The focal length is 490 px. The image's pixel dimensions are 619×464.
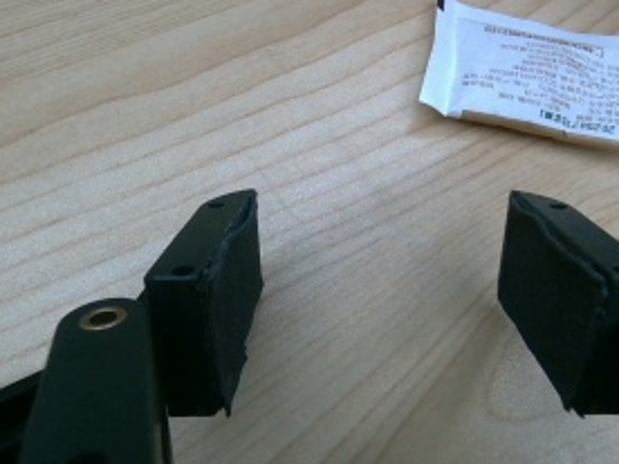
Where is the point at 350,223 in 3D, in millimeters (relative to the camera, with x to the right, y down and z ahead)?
(10, -2, 114)

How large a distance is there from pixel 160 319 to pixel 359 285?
49 mm

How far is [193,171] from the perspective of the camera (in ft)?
0.39

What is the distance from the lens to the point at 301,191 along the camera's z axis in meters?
0.12

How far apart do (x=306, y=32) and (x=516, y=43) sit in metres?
0.06

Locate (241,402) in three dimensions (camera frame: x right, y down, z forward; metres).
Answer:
(-0.013, 0.033, 0.095)

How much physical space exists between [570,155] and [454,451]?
8.3 cm

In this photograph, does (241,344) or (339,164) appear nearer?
(241,344)

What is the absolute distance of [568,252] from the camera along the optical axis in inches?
2.83

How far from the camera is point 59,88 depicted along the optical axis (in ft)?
0.42

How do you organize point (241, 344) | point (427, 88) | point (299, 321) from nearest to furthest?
point (241, 344)
point (299, 321)
point (427, 88)

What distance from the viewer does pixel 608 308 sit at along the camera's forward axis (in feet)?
0.21

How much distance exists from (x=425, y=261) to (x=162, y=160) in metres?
0.07

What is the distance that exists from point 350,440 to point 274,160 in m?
0.07

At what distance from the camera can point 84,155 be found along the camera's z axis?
12.0 centimetres

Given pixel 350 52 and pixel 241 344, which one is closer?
pixel 241 344

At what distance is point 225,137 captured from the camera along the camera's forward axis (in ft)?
0.41

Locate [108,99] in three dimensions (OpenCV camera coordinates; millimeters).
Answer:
(-51, -34, 129)

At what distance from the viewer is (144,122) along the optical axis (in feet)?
0.41

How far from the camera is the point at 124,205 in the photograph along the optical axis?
0.376 feet

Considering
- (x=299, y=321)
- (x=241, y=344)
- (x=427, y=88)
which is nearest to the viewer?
(x=241, y=344)

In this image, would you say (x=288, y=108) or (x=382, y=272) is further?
(x=288, y=108)

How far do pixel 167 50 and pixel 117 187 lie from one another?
0.04 metres
